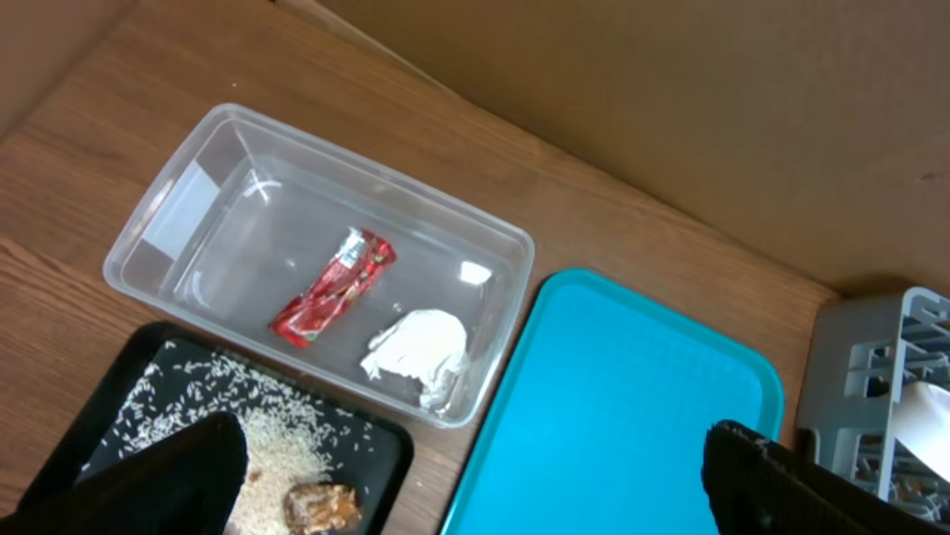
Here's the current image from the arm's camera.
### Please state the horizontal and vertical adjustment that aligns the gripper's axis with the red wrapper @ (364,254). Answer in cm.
left by 11.2cm, down by 12.6cm

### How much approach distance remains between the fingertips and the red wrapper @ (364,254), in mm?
365mm

